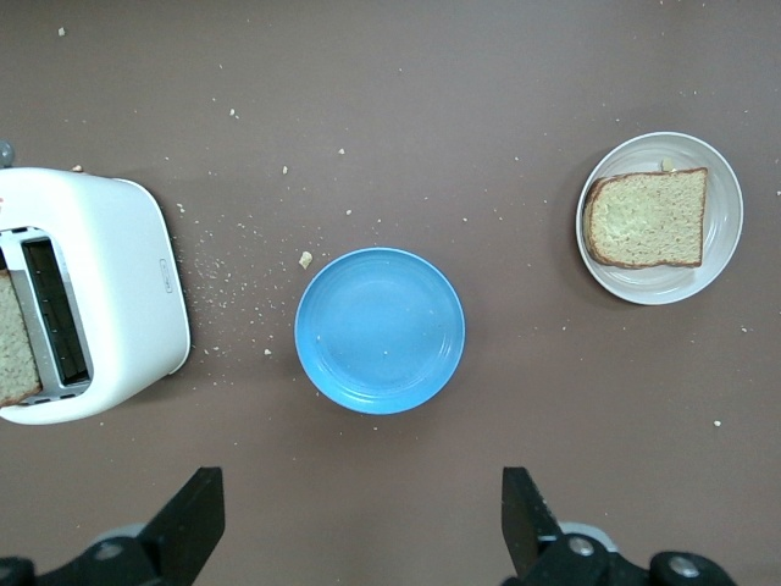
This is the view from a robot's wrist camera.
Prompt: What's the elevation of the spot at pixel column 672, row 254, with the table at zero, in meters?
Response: 0.024 m

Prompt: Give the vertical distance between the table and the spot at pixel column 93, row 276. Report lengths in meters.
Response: 0.158 m

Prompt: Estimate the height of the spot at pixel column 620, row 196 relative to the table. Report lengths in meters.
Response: 0.023 m

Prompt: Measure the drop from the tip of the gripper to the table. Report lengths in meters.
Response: 0.410 m

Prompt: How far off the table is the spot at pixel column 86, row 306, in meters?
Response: 0.162 m

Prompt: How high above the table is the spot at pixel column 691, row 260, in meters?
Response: 0.027 m

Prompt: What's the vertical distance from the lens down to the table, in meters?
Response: 0.564 m

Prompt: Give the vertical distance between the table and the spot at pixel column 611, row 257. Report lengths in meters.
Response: 0.023 m

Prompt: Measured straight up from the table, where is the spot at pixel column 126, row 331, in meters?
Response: 0.142 m

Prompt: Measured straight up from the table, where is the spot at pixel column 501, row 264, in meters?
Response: 0.000 m

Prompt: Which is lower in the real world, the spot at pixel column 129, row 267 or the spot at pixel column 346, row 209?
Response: the spot at pixel column 346, row 209

